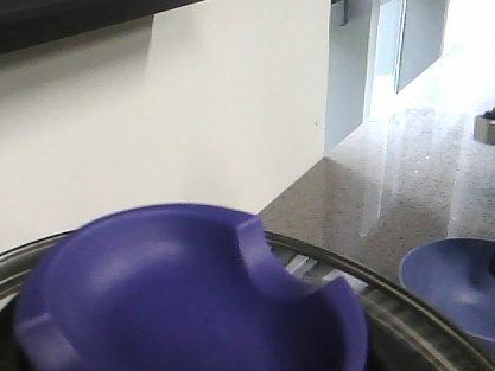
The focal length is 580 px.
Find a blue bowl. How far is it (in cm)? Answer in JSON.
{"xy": [176, 345], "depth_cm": 10.7}
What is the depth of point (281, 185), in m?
0.79
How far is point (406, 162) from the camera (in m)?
0.85
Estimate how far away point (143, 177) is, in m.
0.54
